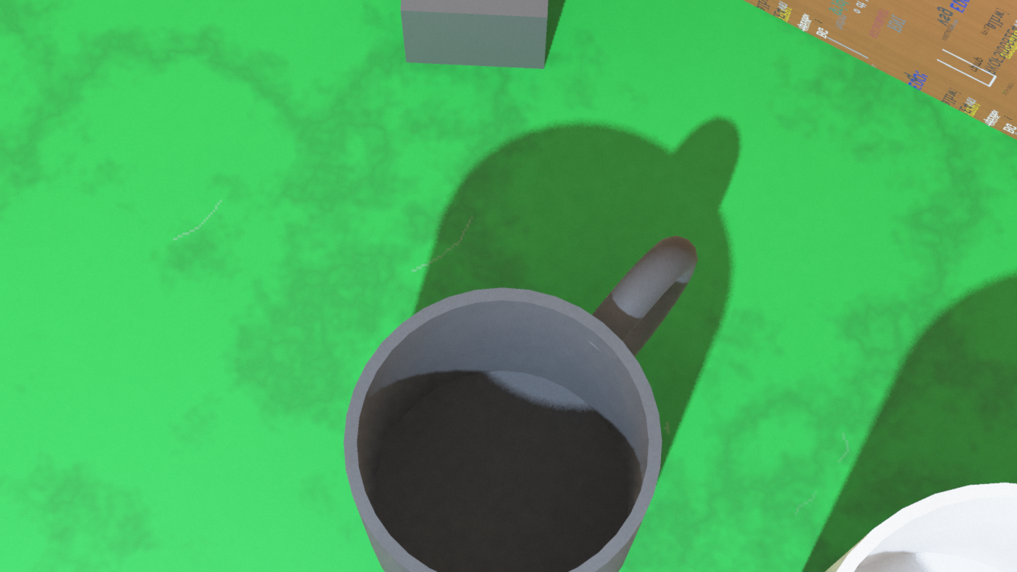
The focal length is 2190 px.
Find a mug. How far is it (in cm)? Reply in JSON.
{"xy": [513, 427], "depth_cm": 57.2}
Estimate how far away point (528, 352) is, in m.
0.552
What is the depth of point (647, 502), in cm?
49.2
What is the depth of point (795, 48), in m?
0.604
